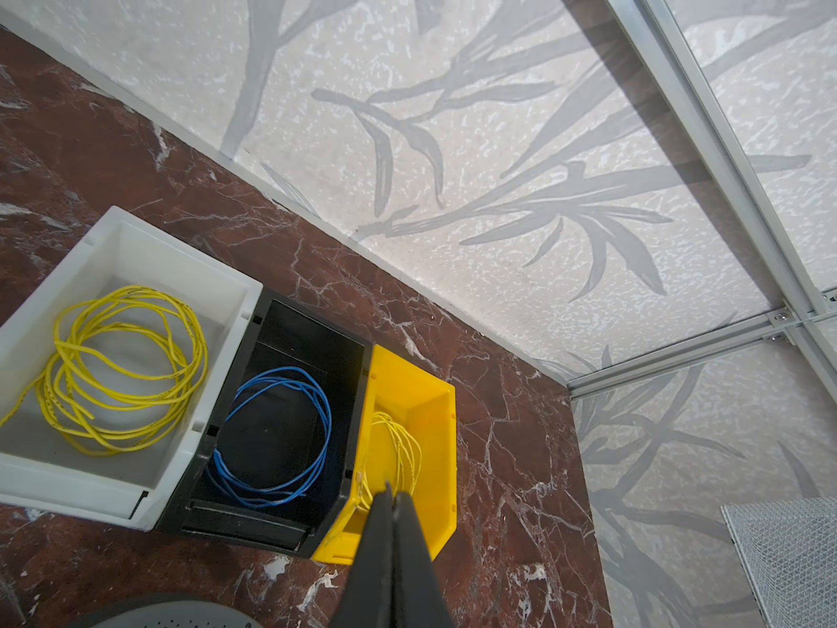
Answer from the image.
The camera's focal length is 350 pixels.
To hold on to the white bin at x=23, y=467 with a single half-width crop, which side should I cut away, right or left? Right
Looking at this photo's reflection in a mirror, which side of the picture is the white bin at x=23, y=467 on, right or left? Right
